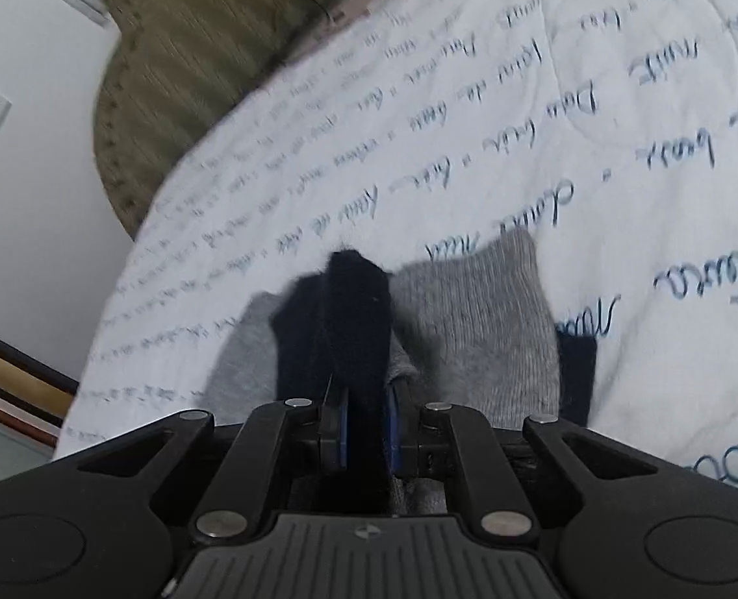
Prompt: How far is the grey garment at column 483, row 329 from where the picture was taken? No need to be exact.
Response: Approximately 17 centimeters

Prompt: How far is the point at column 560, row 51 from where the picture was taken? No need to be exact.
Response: Approximately 21 centimeters

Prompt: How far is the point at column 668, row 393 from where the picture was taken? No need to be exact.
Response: Approximately 11 centimeters

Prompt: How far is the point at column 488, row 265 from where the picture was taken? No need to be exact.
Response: Approximately 19 centimeters

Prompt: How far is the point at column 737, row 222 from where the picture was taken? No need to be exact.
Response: Approximately 11 centimeters

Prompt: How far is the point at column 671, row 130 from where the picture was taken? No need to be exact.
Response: Approximately 14 centimeters

